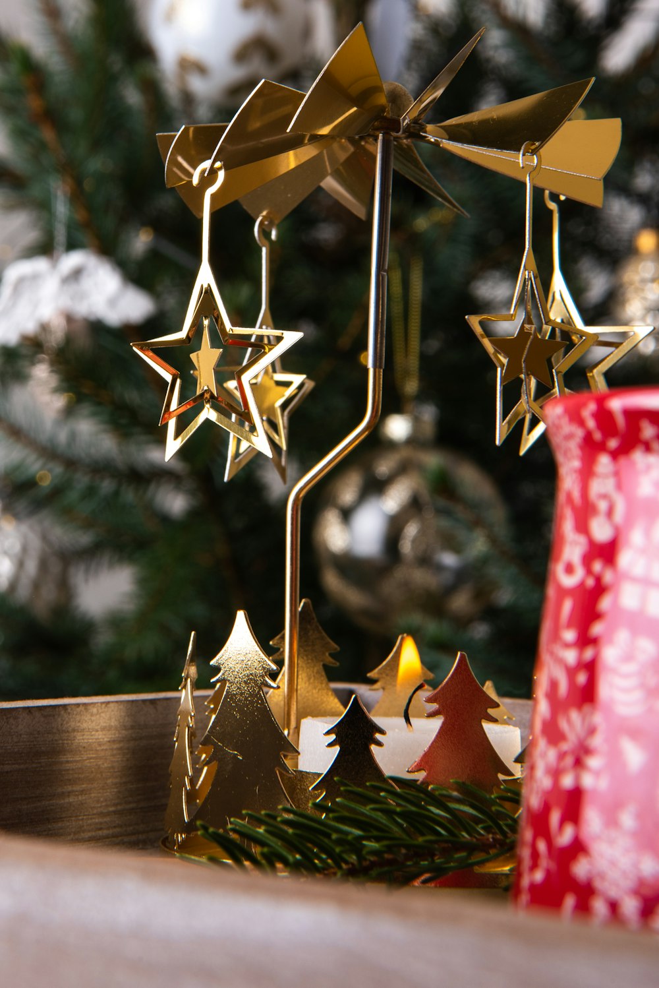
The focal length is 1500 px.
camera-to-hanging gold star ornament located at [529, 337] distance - 25.7 cm
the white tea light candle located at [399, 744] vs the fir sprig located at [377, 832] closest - The fir sprig
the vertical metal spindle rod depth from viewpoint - 25.7 cm
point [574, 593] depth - 18.2 cm
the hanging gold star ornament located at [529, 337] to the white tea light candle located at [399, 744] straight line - 7.4 cm
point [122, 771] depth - 26.1 cm
